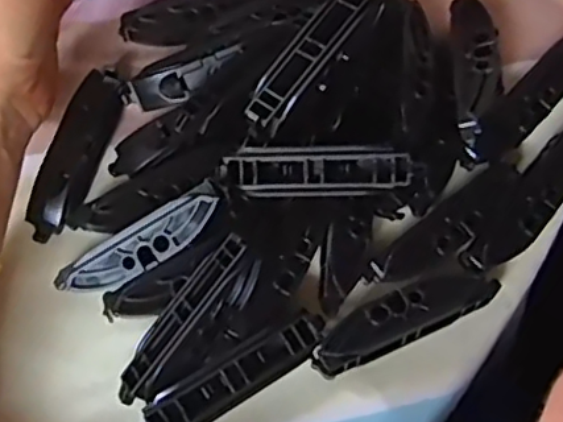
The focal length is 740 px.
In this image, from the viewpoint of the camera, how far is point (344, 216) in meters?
0.308

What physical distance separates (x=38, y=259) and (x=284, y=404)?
0.393 feet

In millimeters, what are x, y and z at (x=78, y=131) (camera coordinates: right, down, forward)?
(-87, -34, 315)

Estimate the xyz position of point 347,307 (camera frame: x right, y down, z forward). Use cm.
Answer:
(2.8, 4.0, 31.1)

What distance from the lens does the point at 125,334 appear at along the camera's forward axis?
12.13 inches

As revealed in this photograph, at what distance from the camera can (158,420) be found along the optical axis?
280 millimetres

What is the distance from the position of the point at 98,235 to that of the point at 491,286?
16.3 centimetres

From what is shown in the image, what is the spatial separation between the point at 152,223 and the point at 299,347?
0.076 metres

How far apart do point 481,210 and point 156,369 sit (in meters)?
0.148

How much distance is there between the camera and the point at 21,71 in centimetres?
27.7

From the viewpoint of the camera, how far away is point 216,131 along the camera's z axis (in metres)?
0.312

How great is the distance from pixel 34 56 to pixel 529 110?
0.684 ft

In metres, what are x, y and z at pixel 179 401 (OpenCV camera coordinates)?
(-0.039, 0.073, 0.282)

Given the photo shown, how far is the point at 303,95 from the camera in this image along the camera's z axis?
0.988 feet

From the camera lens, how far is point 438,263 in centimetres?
30.5

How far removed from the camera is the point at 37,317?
1.007 feet

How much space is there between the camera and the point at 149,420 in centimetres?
28.0

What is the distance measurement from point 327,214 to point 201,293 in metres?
0.063
